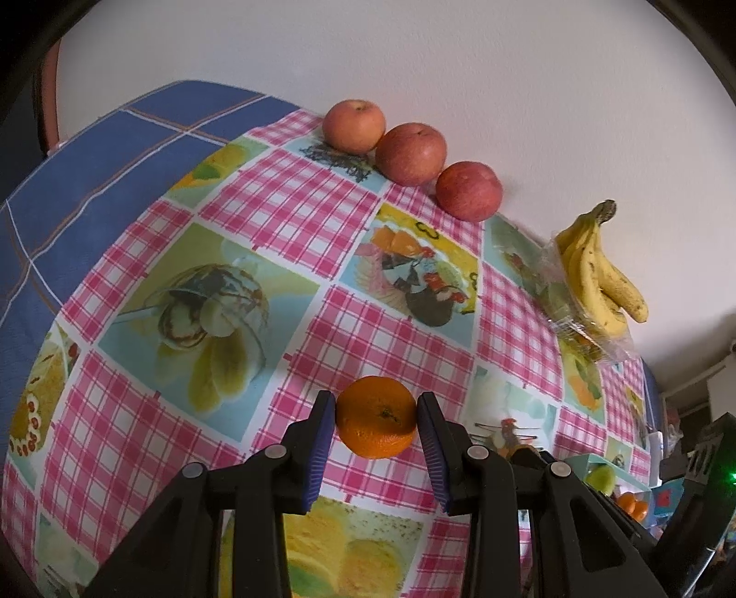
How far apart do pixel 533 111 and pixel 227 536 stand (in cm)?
48.8

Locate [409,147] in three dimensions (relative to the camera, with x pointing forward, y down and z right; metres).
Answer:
(0.249, -0.181, 0.038)

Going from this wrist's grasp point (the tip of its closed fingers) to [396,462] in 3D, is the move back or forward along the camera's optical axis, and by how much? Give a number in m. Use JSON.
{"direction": "forward", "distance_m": 0.028}

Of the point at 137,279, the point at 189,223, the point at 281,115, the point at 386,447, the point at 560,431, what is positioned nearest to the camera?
the point at 386,447

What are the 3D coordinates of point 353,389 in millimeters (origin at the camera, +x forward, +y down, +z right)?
(119, 28, -8)

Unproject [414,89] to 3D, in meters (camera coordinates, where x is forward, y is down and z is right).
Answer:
(0.265, -0.298, 0.053)

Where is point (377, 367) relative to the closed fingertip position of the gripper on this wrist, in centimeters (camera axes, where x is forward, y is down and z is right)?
(5.1, -0.6, 0.4)

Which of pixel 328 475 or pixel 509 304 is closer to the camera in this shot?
pixel 328 475

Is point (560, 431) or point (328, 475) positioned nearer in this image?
point (328, 475)

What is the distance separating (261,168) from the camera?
0.712 ft

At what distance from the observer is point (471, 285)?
0.250 m

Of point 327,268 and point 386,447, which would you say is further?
point 327,268

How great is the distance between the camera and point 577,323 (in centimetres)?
25.1

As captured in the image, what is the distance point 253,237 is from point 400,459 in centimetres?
18.3

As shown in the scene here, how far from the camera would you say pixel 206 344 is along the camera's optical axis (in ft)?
0.477

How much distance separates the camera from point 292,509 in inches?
2.43

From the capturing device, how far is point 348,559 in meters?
0.120

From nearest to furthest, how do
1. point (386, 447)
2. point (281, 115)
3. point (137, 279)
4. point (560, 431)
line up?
point (386, 447) < point (137, 279) < point (560, 431) < point (281, 115)

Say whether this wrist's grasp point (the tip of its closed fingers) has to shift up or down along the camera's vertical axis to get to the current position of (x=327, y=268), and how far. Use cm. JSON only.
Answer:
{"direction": "up", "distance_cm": 7.4}

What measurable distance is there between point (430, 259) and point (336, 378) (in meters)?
0.138

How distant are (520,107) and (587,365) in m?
0.343

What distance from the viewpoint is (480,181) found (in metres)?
0.260

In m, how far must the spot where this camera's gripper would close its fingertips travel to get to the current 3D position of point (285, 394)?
0.055

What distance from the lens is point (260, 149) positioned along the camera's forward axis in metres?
0.228

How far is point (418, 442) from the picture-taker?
6.73 inches

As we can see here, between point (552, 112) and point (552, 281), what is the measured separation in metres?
0.224

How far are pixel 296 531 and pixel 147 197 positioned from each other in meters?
0.271
